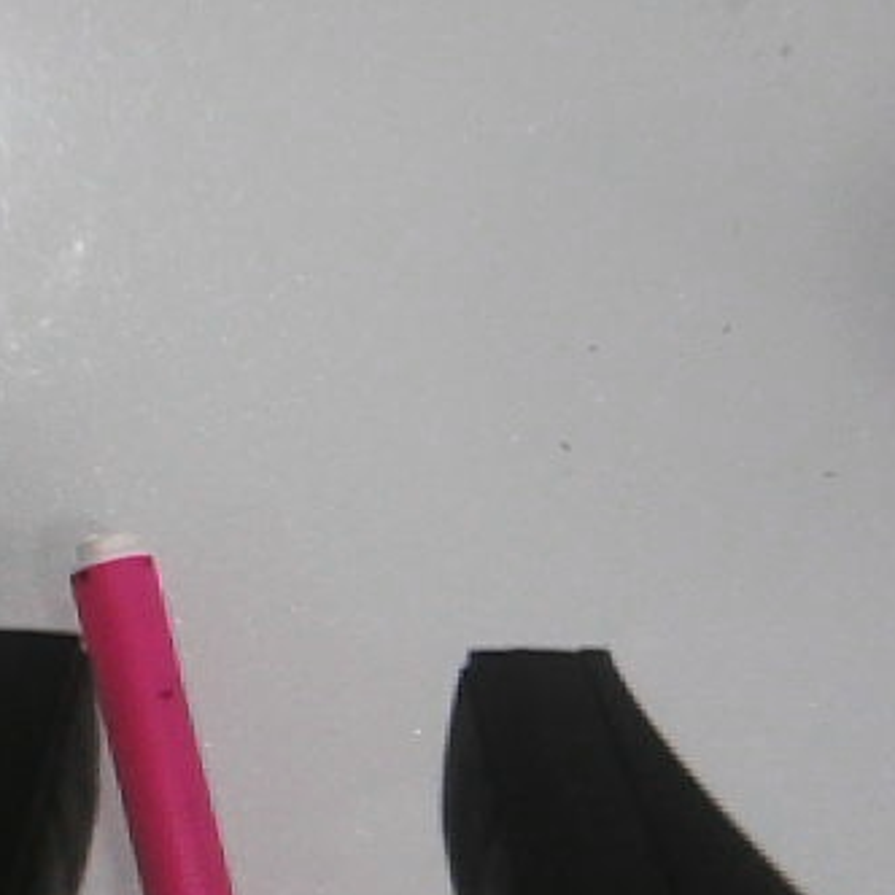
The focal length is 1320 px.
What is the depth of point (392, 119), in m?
0.283
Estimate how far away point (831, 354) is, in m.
0.279
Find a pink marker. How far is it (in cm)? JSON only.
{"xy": [119, 597], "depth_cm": 24.0}
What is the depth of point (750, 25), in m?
0.296
